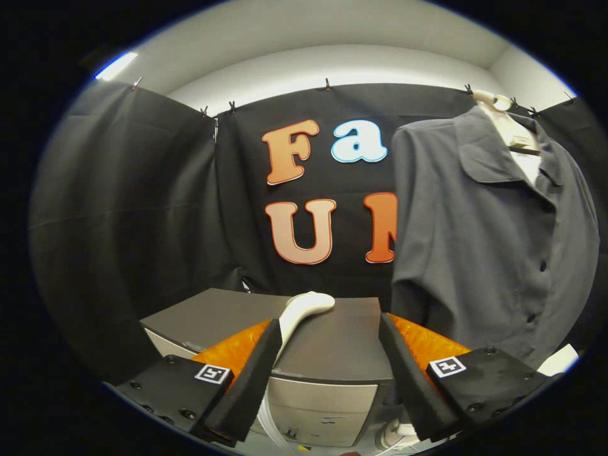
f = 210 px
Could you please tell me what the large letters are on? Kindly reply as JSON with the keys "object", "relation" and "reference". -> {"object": "large letters", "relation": "on", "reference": "black curtain"}
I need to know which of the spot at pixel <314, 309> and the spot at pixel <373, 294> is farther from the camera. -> The spot at pixel <373, 294>.
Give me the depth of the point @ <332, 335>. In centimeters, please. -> 33.0 cm.
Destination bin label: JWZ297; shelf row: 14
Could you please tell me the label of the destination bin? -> The destination bin label is JWZ297.
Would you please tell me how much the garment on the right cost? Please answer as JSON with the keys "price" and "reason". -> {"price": null, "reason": "The photo does not show what the garment cost, so I can't tell."}
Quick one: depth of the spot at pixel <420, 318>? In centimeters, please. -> 20.6 cm.
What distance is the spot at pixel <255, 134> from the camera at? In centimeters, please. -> 101.8 cm.
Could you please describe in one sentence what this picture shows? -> A two-jawed gripper with orange and black parts is in front of a grey-topped piece of furniture, with a dark grey shirt hanging on the right and large colourful letters on a black curtain behind.
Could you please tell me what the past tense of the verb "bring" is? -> The past tense of "bring" is "brought".
